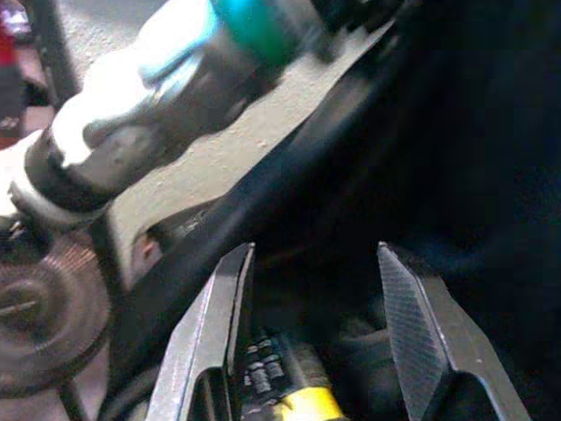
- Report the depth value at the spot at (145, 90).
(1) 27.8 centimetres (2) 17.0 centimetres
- 2
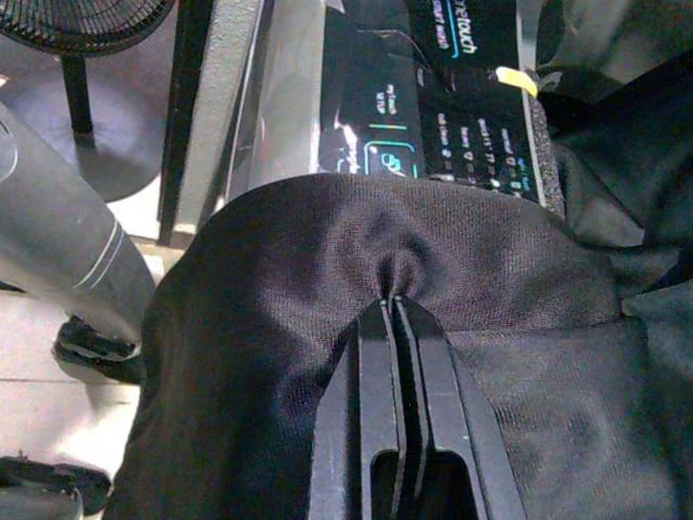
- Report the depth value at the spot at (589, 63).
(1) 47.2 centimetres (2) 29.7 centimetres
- 2
